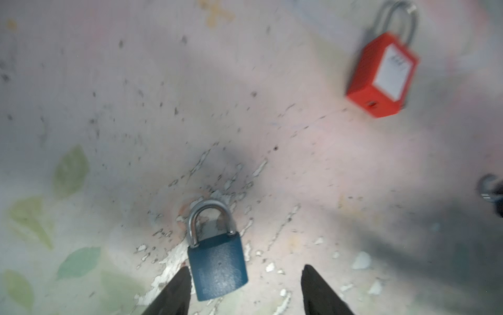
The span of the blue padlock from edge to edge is 3.7 cm.
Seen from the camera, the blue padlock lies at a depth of 12.0 cm.
